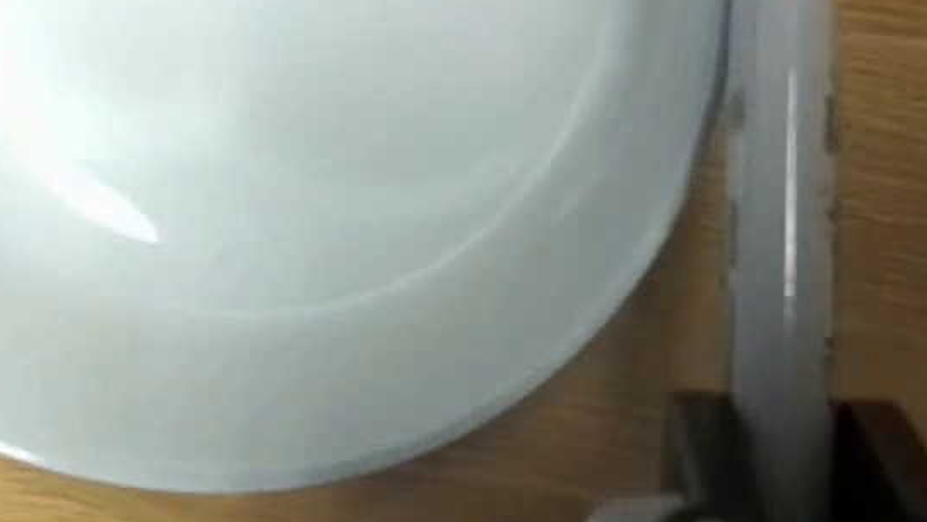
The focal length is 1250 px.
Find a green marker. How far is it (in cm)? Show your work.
Pixel: (784, 177)
Edges: (732, 229), (833, 228)
Span in pixels = √((833 − 732)² + (229 − 228)²) = 101 px
True span ≈ 1.3 cm
Distance from the camera = focal length × true span / span in pixels = 1250 × 1.3 / 101 = 16.1 cm
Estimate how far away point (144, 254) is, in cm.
25.9
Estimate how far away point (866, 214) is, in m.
0.27
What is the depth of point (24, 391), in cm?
23.0
